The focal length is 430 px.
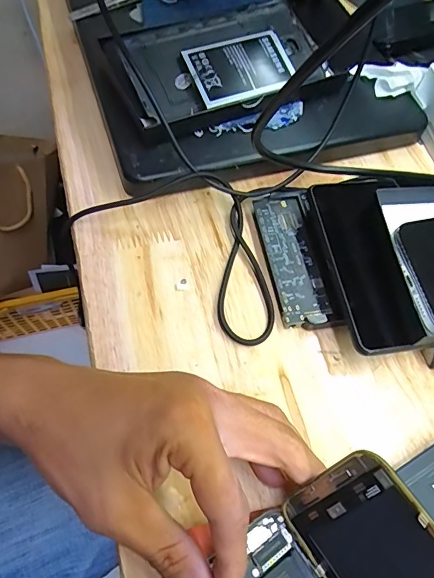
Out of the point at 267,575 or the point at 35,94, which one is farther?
the point at 35,94

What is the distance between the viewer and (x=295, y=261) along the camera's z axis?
29.3 cm

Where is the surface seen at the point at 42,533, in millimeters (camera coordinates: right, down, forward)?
(-128, 180, 317)

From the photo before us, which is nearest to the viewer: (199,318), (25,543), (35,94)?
(199,318)

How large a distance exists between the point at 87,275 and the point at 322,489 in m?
0.19

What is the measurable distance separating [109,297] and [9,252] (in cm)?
65.6

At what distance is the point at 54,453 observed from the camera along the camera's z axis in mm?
184

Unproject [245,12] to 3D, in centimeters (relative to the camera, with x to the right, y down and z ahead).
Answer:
(2.3, -22.0, 34.3)

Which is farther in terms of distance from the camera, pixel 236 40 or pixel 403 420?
pixel 236 40

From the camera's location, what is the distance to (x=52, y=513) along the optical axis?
1.031ft

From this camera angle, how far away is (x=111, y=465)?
0.18m

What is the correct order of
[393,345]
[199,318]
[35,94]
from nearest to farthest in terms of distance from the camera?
[393,345]
[199,318]
[35,94]

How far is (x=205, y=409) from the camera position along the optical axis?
0.18 meters

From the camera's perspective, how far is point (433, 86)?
354mm

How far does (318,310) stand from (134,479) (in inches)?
6.03

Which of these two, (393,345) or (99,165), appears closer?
(393,345)

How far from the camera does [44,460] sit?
185mm

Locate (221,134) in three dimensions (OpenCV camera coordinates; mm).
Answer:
(4, -118, 329)

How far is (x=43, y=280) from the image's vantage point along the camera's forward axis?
82.1 centimetres

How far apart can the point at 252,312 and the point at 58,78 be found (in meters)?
0.27

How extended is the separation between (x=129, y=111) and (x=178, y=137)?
0.142 ft

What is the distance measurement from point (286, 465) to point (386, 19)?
0.49 m

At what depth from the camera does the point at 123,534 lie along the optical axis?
0.18 meters
